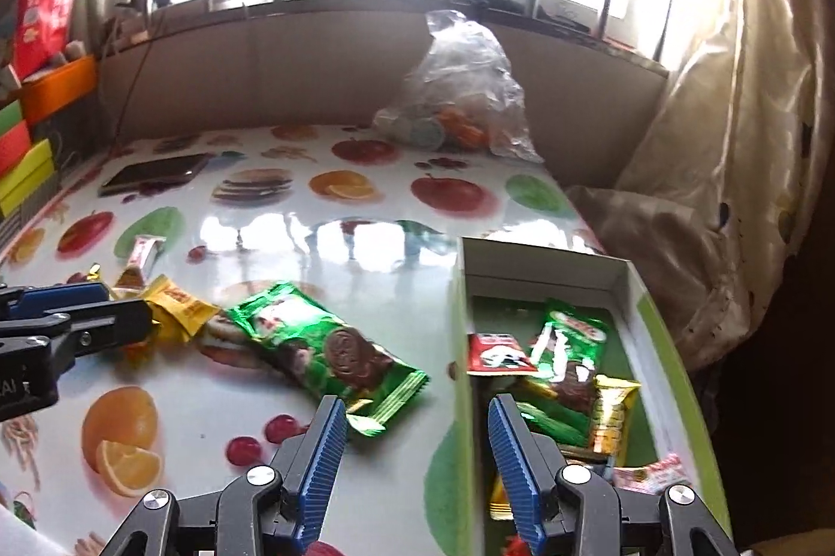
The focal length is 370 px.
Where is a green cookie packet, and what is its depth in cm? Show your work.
Position in the image: (303, 340)
Opposite edges: (297, 382), (344, 322)
Span in pixels = √((344 − 297)² + (382 − 322)²) = 76 px
True span ≈ 4.6 cm
Distance from the camera = focal length × true span ÷ span in pixels = 370 × 4.6 ÷ 76 = 22.4 cm
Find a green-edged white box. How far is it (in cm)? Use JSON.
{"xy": [504, 283], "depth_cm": 28.0}
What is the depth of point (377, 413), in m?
0.19
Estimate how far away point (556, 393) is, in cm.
18.2
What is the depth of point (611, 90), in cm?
51.4
